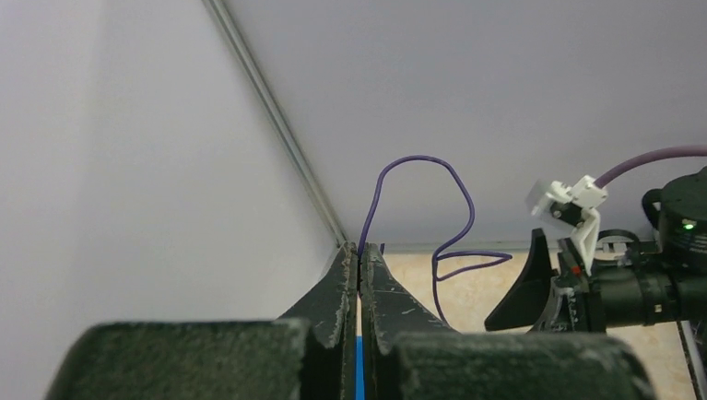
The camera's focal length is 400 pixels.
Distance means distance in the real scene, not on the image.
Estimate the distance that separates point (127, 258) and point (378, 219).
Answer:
590 mm.
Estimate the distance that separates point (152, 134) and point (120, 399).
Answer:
721 mm.
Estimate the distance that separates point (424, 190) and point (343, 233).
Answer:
298 mm.
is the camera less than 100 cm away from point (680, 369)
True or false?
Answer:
True.
